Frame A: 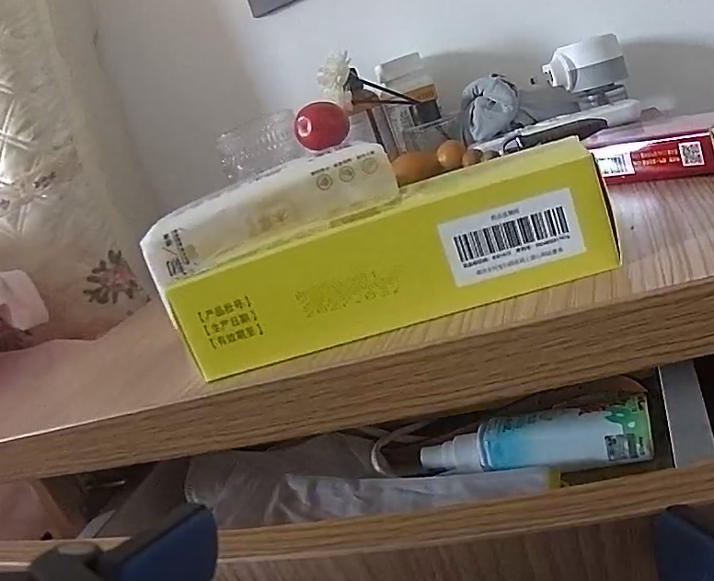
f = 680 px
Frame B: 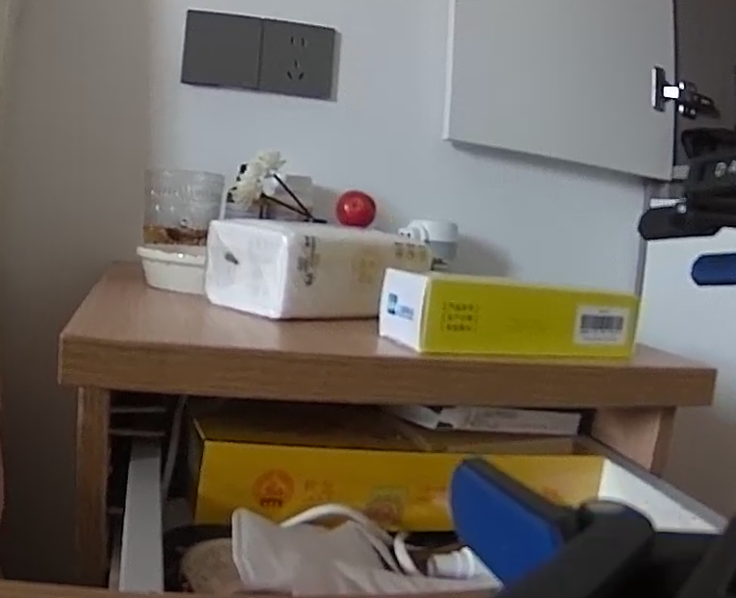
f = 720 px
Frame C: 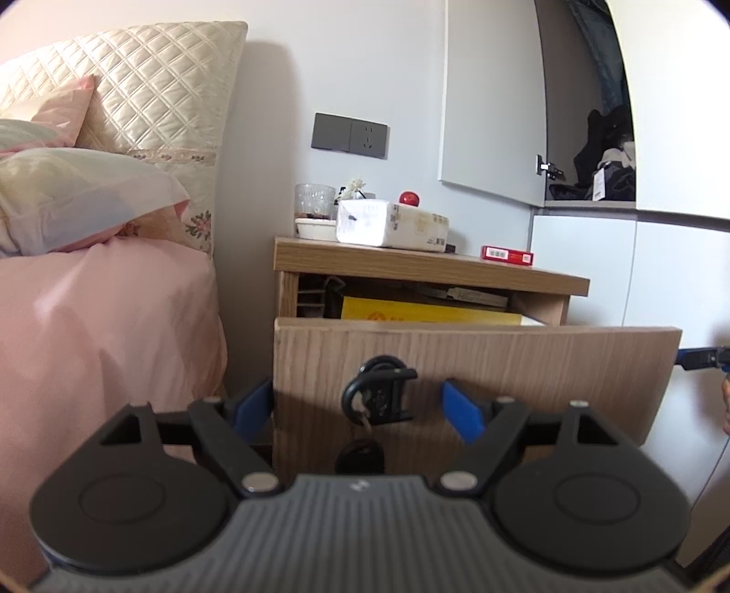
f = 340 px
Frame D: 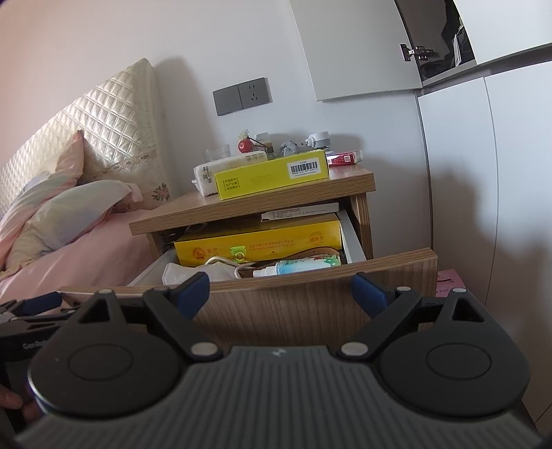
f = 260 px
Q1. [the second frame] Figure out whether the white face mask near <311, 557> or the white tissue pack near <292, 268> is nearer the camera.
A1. The white face mask.

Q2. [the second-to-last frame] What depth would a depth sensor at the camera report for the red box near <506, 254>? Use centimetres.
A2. Approximately 51.2 centimetres.

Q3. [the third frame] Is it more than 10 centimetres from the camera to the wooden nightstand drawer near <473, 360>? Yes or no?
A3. Yes.

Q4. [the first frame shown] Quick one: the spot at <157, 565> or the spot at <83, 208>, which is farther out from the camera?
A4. The spot at <83, 208>.

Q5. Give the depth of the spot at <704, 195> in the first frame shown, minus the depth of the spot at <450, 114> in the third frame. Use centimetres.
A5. -47.8 centimetres.

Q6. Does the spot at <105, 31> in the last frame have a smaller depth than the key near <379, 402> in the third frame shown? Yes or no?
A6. No.

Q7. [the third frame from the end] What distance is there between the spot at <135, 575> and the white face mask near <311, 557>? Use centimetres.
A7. Approximately 9.5 centimetres.

